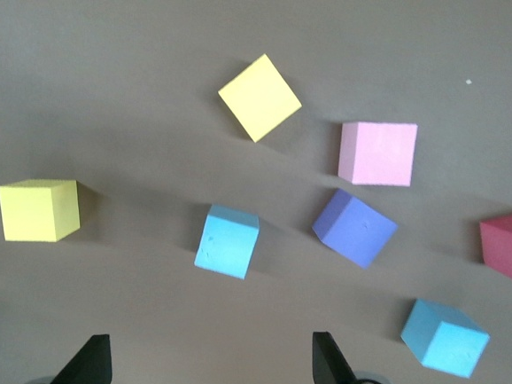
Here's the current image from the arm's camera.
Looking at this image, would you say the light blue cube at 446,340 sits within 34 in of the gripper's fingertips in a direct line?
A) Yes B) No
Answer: A
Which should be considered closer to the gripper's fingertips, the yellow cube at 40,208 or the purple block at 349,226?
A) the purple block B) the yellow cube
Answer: A
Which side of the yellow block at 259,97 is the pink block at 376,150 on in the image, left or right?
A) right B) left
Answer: A
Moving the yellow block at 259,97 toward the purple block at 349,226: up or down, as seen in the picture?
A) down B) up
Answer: A
